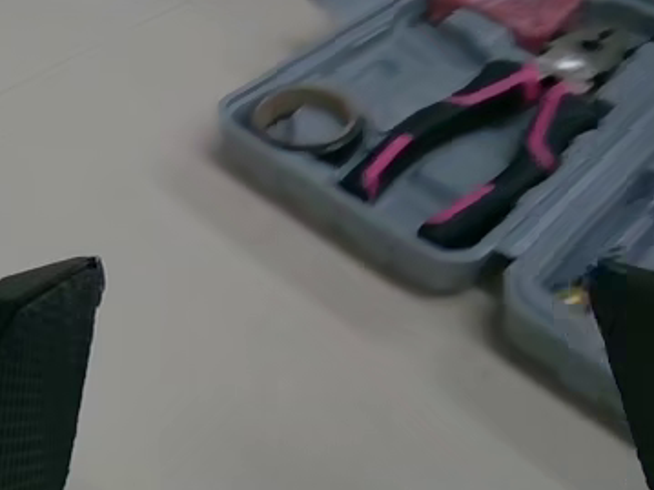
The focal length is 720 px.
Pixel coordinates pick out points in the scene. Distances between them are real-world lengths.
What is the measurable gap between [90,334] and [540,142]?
21.1cm

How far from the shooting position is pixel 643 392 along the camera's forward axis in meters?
0.090

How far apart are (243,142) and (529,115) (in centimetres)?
11.3

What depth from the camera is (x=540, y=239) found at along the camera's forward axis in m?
0.235

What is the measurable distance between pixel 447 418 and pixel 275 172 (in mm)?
108

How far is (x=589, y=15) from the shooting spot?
1.114 ft

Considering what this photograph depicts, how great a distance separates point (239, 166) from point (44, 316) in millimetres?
197

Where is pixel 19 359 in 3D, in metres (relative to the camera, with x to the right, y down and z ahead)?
(-0.031, 0.012, 0.072)

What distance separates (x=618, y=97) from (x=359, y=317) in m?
0.151

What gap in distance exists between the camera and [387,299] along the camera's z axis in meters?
0.232

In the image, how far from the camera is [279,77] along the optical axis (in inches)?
11.67

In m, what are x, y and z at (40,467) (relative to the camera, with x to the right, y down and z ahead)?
(-0.031, 0.024, 0.077)

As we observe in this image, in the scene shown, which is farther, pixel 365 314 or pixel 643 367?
pixel 365 314

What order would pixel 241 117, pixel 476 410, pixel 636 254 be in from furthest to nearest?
pixel 241 117, pixel 636 254, pixel 476 410

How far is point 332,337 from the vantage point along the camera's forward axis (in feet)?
0.726

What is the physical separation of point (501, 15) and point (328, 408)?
0.688ft

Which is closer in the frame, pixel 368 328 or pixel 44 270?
pixel 44 270

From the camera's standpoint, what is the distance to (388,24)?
32.7 centimetres

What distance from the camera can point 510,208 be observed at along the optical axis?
24.9cm

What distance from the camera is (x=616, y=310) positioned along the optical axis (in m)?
0.099

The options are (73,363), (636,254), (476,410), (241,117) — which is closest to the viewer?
(73,363)

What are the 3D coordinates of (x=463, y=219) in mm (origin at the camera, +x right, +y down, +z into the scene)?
(46, -9, 239)

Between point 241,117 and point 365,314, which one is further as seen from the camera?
point 241,117
